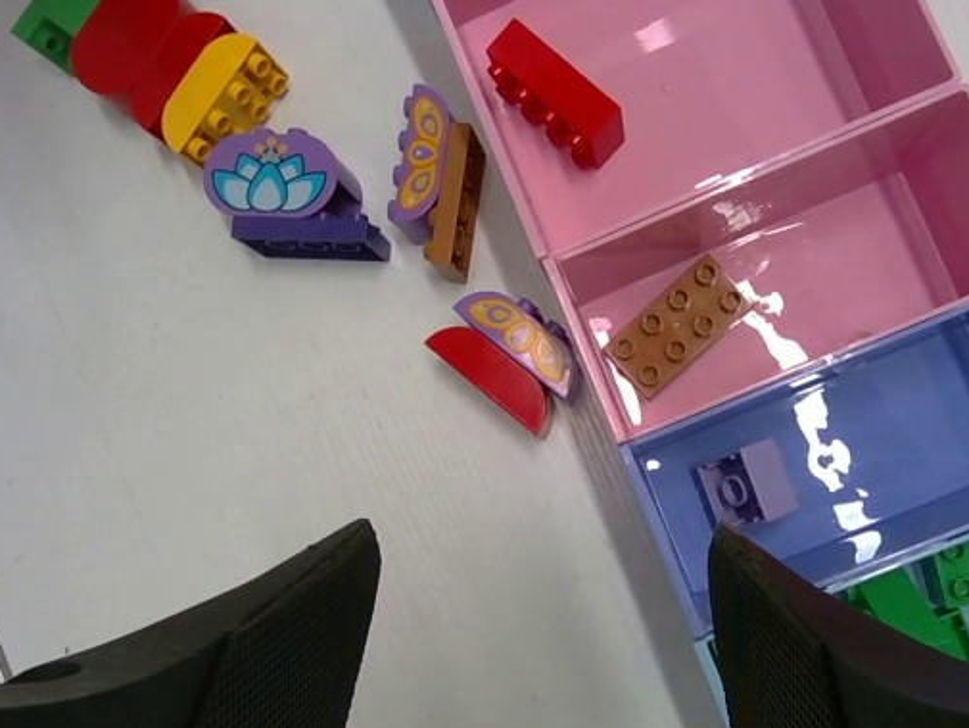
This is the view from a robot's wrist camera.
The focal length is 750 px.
So is the brown brick at pixel x=457, y=208 left of the fingers, or right of them?
Left
Work out how far the gripper fingertips are from the blue bin at pixel x=956, y=410.
25.4 cm
Give me the side offset to the pink bin at pixel x=764, y=64, measured from the fingertips.
Right by 9.3 cm
Lateral offset, tool tip to the brown plate at pixel x=672, y=325?
Right by 5.0 cm
What is the depth gap between the gripper fingertips and the pink bin at pixel x=764, y=64, along the approach direction only?
27.7 cm
From fingertips to the red brick at pixel x=555, y=93, what's the distance?
24.3 cm
